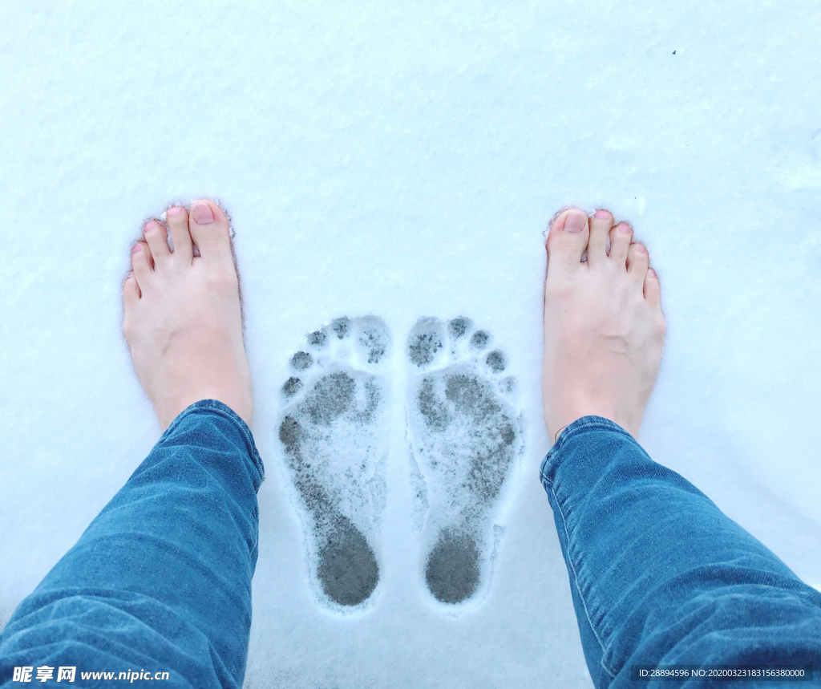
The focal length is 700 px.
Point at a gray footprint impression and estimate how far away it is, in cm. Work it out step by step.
Pixel: (340, 451)
Opposite edges: (340, 318), (340, 605)
Size in the image = 605 - 318 = 287 px
Actual size ≈ 23.3 cm
Distance = focal length × actual size / size in the image = 700 × 23.3 / 287 = 56.8 cm
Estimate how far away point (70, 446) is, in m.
0.56
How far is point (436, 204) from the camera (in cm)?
54.4
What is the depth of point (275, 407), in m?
0.57
